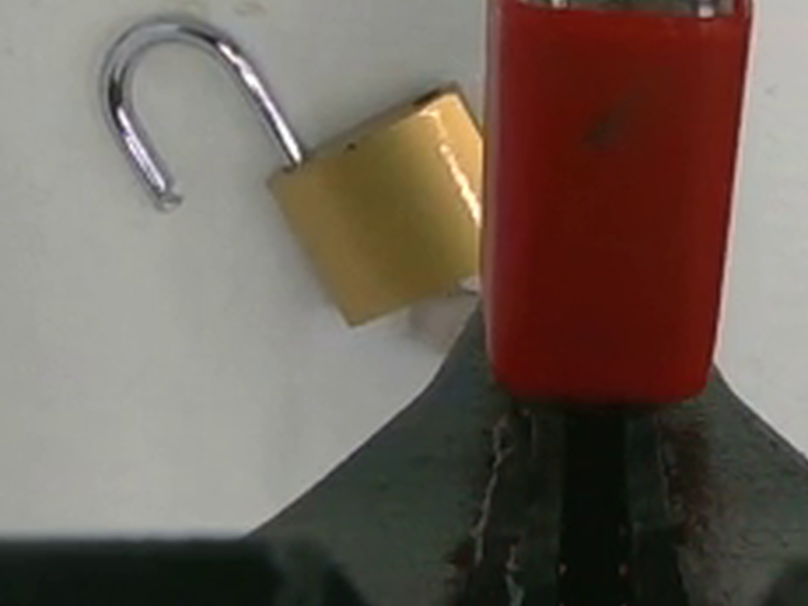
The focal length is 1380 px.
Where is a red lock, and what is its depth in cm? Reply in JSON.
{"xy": [613, 68], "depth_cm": 9.4}
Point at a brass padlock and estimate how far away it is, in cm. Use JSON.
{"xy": [379, 208], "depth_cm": 30.4}
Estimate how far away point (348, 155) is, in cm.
30.0
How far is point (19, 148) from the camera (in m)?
0.31
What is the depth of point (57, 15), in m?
0.30
